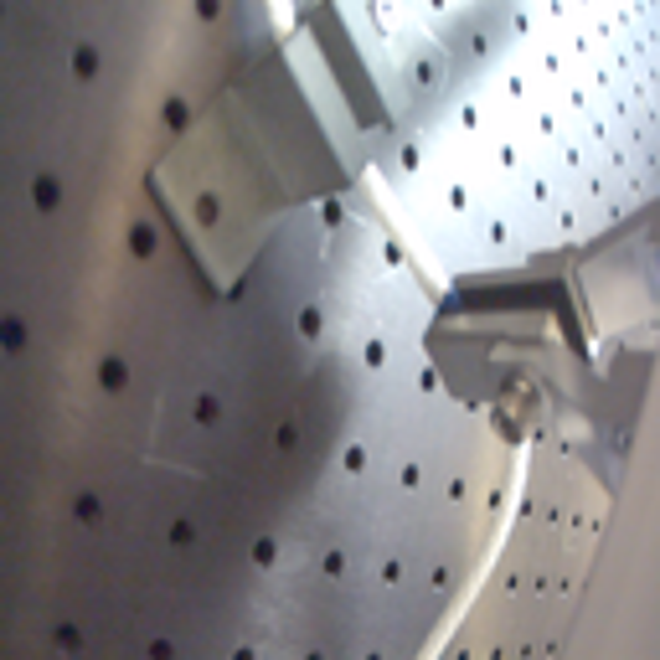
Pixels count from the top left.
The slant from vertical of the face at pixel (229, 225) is 89 degrees.
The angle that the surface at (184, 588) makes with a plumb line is 90 degrees.
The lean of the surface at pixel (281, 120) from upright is 3 degrees.
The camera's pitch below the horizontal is 54 degrees.
